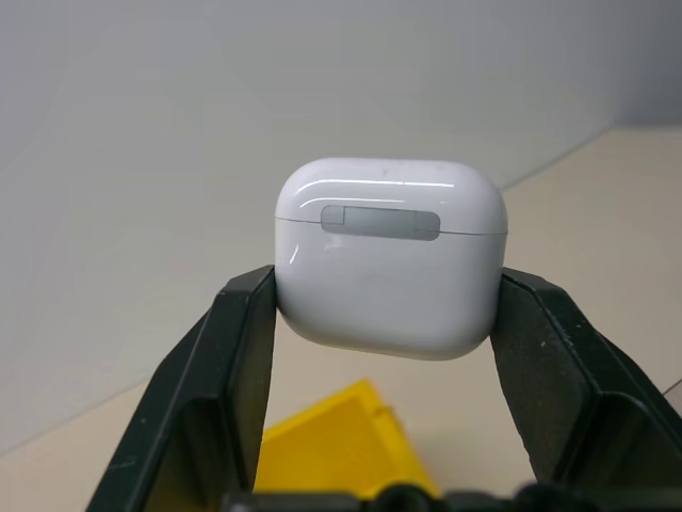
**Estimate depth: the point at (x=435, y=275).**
85 mm.

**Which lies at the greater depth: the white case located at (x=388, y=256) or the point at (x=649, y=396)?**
The white case located at (x=388, y=256).

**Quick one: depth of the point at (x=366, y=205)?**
87 mm.

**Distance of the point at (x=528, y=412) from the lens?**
75 mm.

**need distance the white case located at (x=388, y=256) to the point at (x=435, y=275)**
10 mm.

